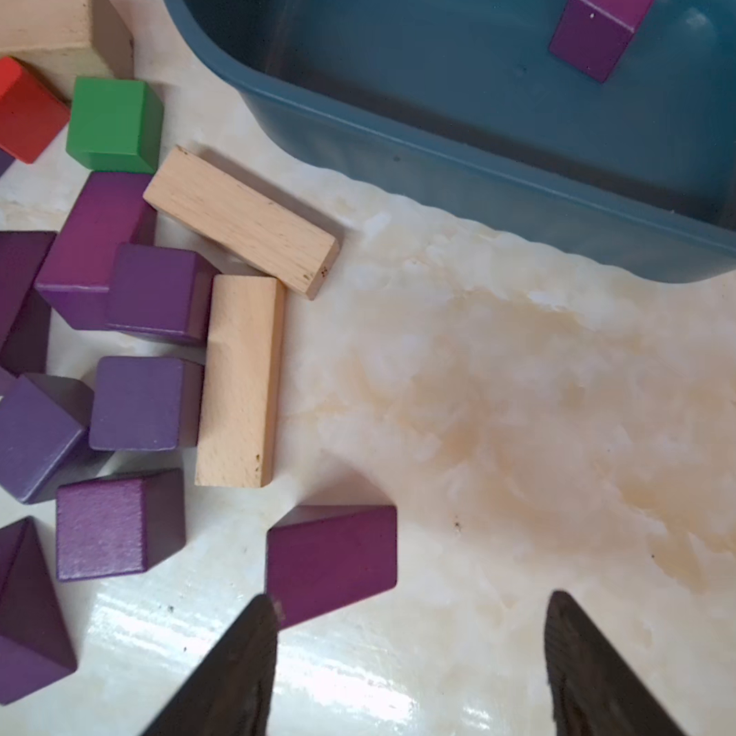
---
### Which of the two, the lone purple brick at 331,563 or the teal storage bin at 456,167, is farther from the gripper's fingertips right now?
The teal storage bin

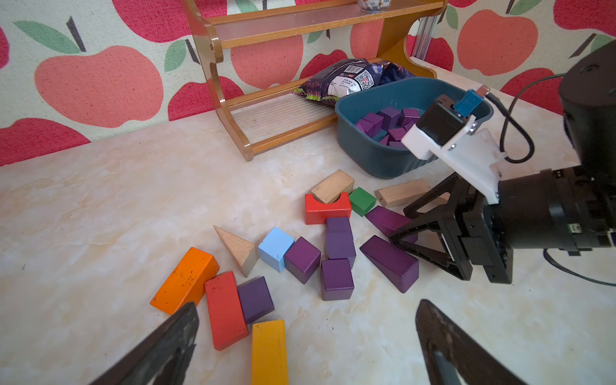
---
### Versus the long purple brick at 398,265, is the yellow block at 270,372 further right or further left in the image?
Left

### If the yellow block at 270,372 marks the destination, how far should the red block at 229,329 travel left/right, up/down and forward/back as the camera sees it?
Right 4.1 centimeters / down 2.0 centimeters / back 2.1 centimeters

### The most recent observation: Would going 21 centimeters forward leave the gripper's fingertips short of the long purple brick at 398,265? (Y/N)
N

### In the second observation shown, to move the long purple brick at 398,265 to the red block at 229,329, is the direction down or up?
Down

